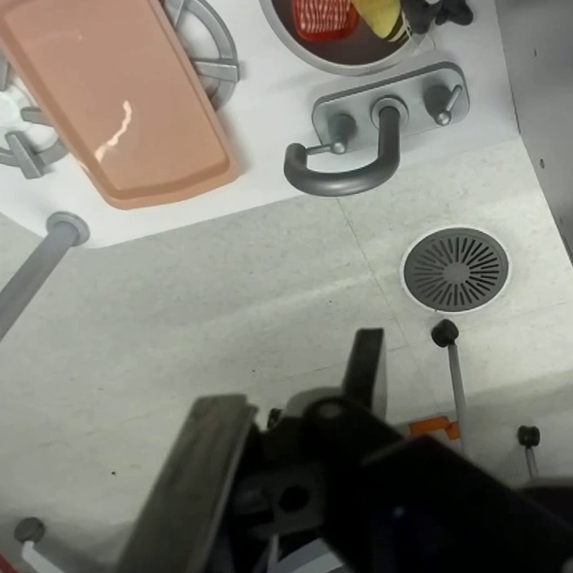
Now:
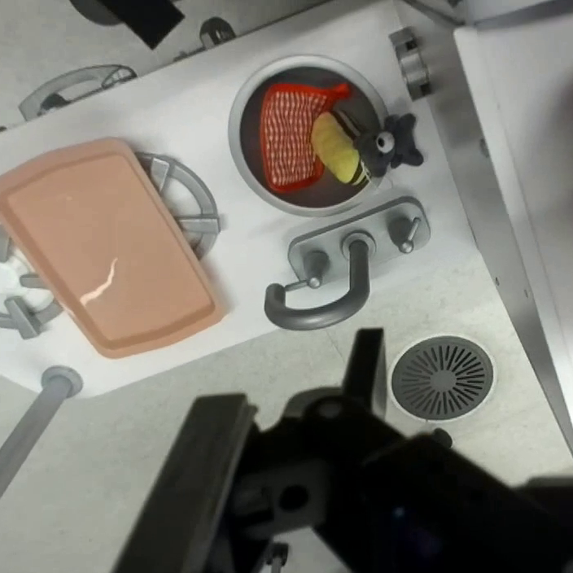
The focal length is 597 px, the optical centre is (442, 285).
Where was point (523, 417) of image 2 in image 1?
[533, 318]
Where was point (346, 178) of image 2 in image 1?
[383, 33]
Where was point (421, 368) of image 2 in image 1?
[435, 258]
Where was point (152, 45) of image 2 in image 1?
out of view
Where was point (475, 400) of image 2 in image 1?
[486, 296]
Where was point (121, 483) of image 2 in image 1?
[130, 340]
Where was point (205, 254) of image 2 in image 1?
[222, 105]
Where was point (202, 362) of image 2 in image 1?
[213, 228]
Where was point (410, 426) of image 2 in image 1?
[418, 316]
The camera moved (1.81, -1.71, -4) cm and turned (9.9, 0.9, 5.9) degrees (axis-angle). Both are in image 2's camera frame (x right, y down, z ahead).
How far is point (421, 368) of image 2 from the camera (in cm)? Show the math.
Match in image 1: (435, 258)
Lens distortion: small
Without the rotation = (435, 258) rotated by (-9.9, -0.9, -5.9) degrees = (428, 363)
Shift in x = 428 - 421 = 7 px, too small to triangulate
Depth by eye ≈ 128.0 cm
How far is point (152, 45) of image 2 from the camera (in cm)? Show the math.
Match in image 1: out of view, so can't triangulate
Depth by eye ≈ 32.4 cm
